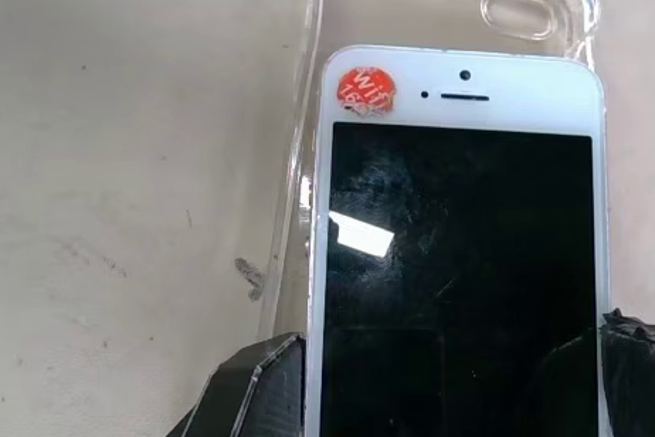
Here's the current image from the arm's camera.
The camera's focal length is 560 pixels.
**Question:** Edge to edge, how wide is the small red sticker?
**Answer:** 0.4 inches

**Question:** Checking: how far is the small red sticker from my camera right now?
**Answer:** 4.0 inches

